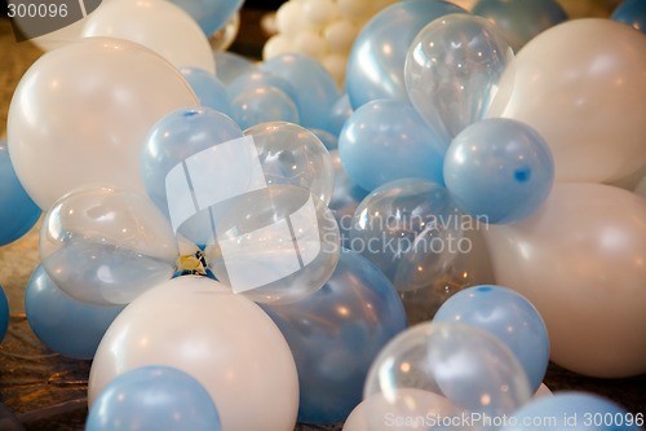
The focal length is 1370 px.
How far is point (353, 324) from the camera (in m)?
1.842
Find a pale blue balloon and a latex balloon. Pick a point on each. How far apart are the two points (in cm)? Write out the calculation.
Pale blue balloon: pixel (389, 145), depth ~ 201.7 cm
Latex balloon: pixel (89, 115), depth ~ 187.0 cm
Gap across the image ~ 41.8 cm
Depth gap = 201.7 - 187.0 = 14.7 cm
Straight-line distance = sqrt(gap across the image**2 + depth gap**2) = sqrt(41.8**2 + 14.7**2) = 44.3 cm
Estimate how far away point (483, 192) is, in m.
1.863
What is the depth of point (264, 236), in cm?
173.6
